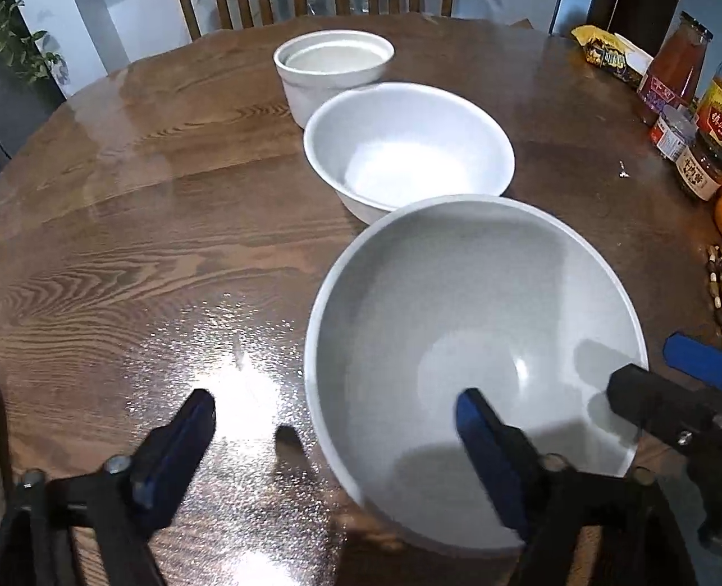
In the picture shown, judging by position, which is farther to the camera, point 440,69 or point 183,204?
point 440,69

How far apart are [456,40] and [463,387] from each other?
414 mm

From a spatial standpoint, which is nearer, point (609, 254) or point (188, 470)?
point (188, 470)

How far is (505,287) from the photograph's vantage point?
0.16 meters

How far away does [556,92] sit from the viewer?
29.2 cm

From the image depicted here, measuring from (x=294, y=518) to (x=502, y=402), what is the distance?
0.11 m

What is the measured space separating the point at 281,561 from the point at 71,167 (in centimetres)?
38.9

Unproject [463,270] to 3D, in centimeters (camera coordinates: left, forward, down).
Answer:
(-4.8, 15.5, -1.1)

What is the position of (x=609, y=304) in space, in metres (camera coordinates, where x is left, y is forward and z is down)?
(-0.111, 0.124, 0.004)

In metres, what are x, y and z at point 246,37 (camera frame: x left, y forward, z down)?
(0.147, 0.348, -0.345)

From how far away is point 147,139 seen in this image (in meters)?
0.25

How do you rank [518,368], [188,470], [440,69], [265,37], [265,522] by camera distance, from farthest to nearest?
[265,37]
[440,69]
[518,368]
[265,522]
[188,470]

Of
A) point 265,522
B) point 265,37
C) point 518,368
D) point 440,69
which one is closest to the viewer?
point 265,522

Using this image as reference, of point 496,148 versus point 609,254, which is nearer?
point 496,148

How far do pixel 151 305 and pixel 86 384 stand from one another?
0.07m

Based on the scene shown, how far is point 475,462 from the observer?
3.49 inches

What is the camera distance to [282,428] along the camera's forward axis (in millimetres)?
150

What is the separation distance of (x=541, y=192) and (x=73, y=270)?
34.9cm

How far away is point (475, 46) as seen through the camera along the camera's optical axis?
1.088 ft

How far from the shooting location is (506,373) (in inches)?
6.10

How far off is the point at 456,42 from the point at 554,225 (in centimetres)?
34.7

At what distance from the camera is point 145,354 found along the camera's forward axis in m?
0.16

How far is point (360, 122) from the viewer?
0.20 metres
